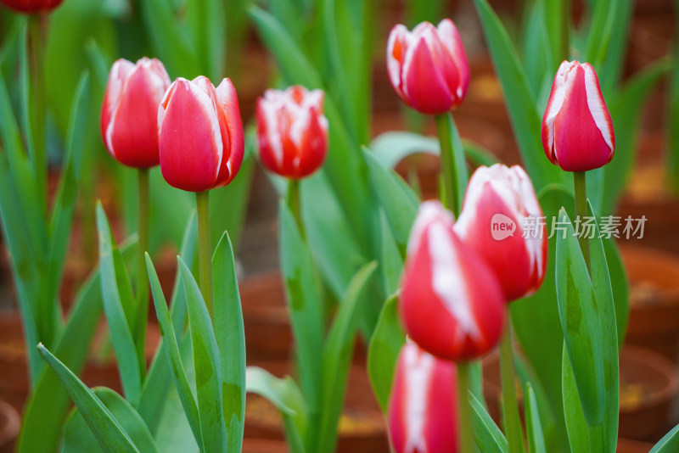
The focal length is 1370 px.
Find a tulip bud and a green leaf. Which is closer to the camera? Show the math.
Tulip bud: pixel (448, 291), depth ≈ 55.2 cm
Green leaf: pixel (580, 322), depth ≈ 74.6 cm
Comparison: 55.2 < 74.6
Answer: tulip bud
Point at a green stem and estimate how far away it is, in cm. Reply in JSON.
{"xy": [142, 266], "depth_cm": 85.2}
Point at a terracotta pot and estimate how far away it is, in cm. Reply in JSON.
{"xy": [266, 317], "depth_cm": 135.1}
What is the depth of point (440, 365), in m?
0.565
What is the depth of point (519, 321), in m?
0.937
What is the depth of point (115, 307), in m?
0.821
